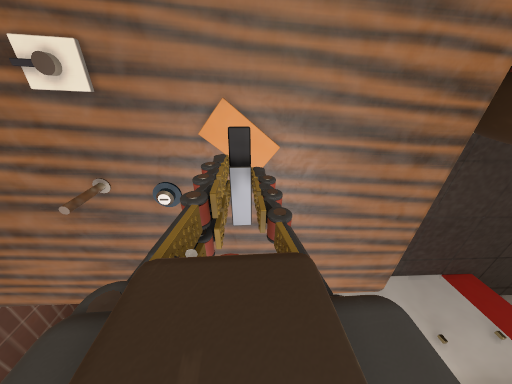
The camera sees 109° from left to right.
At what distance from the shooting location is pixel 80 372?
19mm

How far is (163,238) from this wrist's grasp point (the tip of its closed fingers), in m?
0.102

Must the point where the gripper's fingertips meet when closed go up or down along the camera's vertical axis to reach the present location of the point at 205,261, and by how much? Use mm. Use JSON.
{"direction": "down", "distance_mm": 19}

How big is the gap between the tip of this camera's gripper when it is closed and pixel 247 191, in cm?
2.4

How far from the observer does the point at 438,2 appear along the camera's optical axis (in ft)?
0.942

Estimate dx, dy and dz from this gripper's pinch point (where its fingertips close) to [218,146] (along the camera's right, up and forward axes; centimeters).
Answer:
(-5.8, 8.1, 18.9)

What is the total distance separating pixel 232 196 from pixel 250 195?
0.019 metres

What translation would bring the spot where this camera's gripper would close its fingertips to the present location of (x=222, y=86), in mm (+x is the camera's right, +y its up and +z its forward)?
(-44, 176, 151)

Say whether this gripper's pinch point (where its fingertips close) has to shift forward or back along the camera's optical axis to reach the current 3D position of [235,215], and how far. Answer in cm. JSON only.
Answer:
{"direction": "forward", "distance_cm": 3.6}

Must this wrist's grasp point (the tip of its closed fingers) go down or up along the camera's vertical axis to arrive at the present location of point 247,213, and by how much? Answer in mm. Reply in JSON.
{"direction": "down", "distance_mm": 31}

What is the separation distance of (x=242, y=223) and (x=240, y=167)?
6.8 cm

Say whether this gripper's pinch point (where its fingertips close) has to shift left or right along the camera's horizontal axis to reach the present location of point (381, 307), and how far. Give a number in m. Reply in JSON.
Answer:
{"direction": "right", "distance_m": 0.045}

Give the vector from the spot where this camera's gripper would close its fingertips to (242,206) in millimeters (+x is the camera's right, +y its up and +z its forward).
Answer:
(0, -23, 31)

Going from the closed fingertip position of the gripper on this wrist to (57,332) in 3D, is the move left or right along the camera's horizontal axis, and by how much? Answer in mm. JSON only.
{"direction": "left", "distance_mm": 29}

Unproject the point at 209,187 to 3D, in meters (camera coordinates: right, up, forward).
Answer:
(-0.029, 0.003, 0.114)

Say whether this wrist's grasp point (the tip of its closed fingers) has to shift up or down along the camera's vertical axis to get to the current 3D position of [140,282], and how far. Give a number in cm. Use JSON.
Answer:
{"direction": "down", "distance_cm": 2.1}

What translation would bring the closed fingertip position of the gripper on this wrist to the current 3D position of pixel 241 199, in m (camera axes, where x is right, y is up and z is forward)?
(-0.001, -0.015, 0.026)

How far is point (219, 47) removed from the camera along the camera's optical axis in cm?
29.4

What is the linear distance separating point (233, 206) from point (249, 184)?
0.031 m

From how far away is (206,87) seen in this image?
1.045 feet
